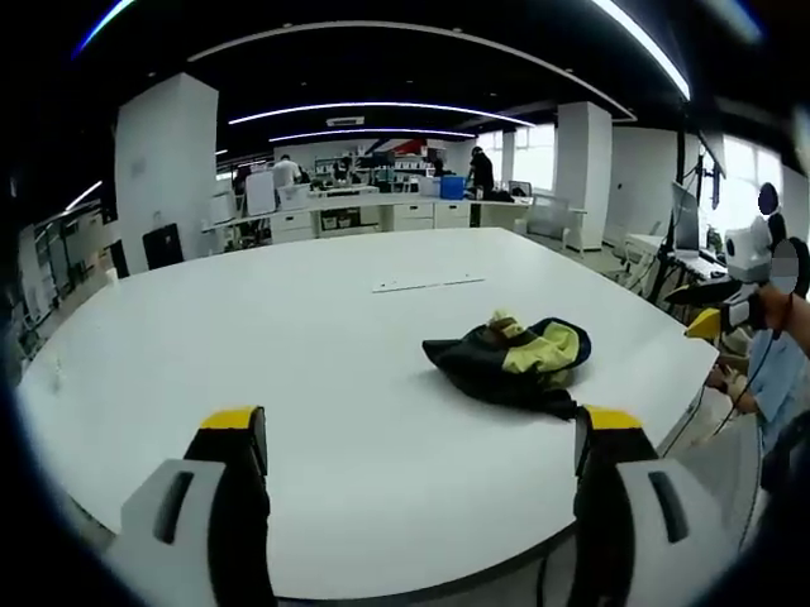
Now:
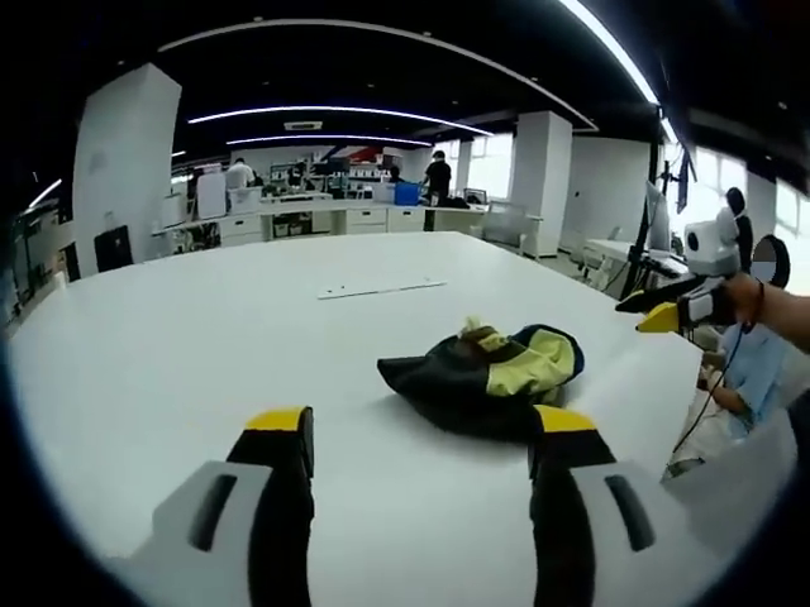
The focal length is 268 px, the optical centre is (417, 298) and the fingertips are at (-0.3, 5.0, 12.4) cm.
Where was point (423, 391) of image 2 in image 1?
[454, 366]
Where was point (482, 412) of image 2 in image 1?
[501, 385]
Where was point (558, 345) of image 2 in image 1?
[566, 336]
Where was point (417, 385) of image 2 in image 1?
[449, 361]
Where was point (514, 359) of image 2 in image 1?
[528, 345]
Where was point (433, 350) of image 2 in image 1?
[467, 336]
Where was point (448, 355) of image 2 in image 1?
[477, 340]
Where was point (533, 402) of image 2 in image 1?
[542, 382]
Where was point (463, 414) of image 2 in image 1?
[486, 386]
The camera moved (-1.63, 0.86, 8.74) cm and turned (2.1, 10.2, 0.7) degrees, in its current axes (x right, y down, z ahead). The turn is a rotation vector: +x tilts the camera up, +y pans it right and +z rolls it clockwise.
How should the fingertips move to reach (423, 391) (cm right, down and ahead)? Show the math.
Match in image 1: (454, 366)
Lens distortion: too large to triangulate
Estimated depth ≈ 25.2 cm
Right of the camera ≈ 0.6 cm
Down from the camera ≈ 9.1 cm
From the fingertips = (right, down, depth) - fingertips = (0.6, 9.1, 25.2) - (-0.3, 5.0, 12.4) = (0.9, 4.1, 12.8) cm
Is that point where the fingertips would close? no
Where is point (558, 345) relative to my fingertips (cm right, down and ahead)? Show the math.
Match in image 1: (566, 336)
Lens distortion: too large to triangulate
Estimated depth ≈ 29.2 cm
Right of the camera ≈ 17.4 cm
Down from the camera ≈ 5.8 cm
From the fingertips = (right, down, depth) - fingertips = (17.4, 5.8, 29.2) - (-0.3, 5.0, 12.4) = (17.7, 0.8, 16.8) cm
Is that point where the fingertips would close? no
